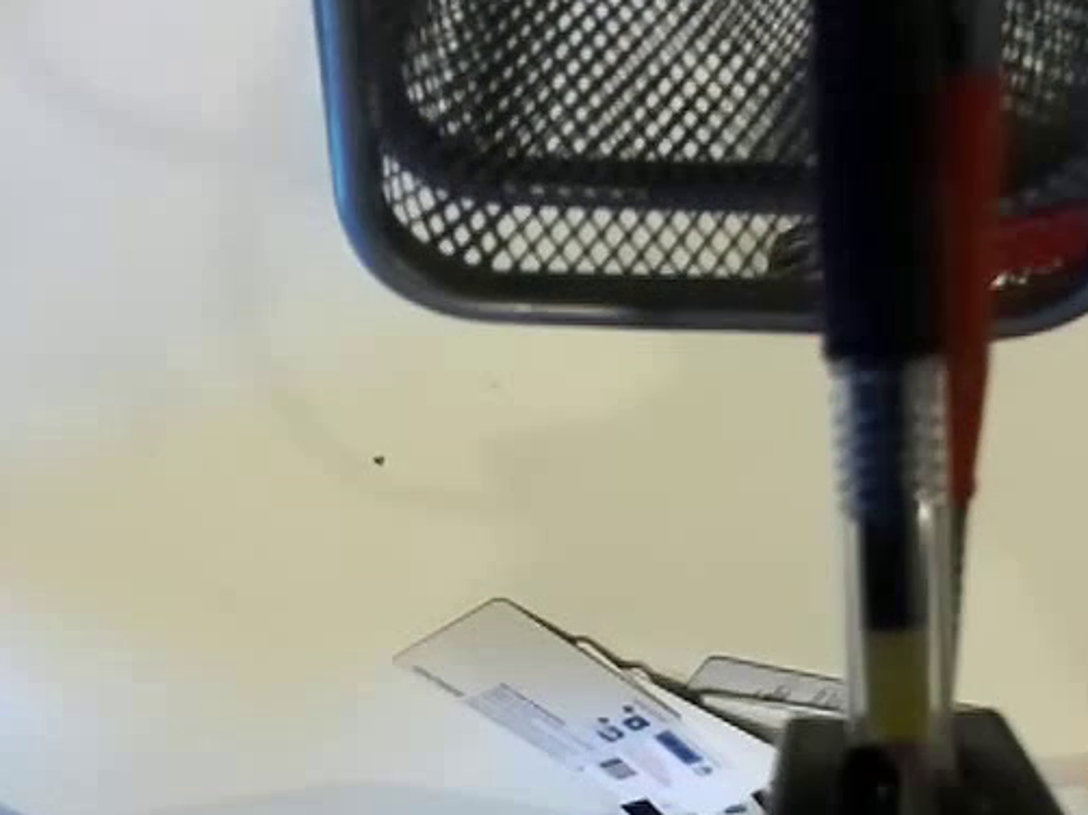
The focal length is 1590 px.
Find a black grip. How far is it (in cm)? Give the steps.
Location: (876, 9)
Endpoints: (812, 115), (936, 112)
Apparent span = √((936 − 812)² + (115 − 112)²) = 124 px
Actual span ≈ 1.0 cm
Depth = focal length × actual span / apparent span = 1590 × 1.0 / 124 = 12.8 cm
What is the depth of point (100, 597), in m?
0.498
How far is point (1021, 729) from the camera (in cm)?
57.2
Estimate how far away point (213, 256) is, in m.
0.378
